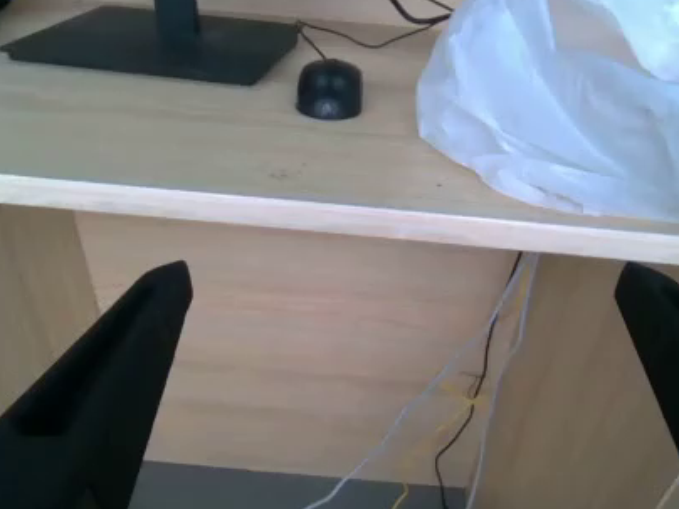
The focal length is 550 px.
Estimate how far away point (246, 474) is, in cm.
113.0
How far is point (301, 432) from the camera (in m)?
1.081
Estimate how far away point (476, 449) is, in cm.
106.0
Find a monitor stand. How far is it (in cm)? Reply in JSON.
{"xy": [175, 44], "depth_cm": 49.5}
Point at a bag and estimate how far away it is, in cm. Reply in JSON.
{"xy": [621, 108], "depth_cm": 26.3}
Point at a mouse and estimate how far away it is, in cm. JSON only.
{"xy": [331, 79], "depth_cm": 40.2}
